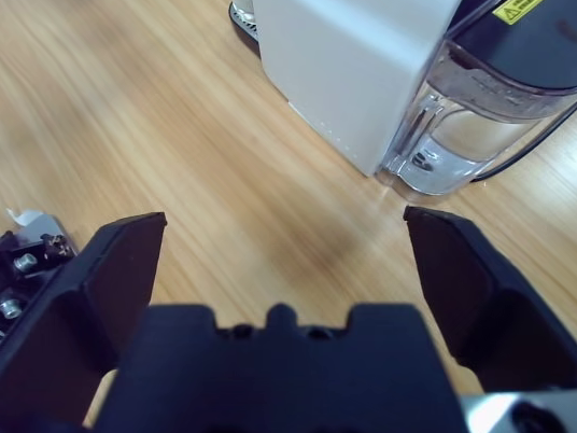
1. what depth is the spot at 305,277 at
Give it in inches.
11.8in.
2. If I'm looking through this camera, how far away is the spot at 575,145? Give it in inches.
12.9in.
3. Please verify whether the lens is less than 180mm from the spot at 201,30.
No.
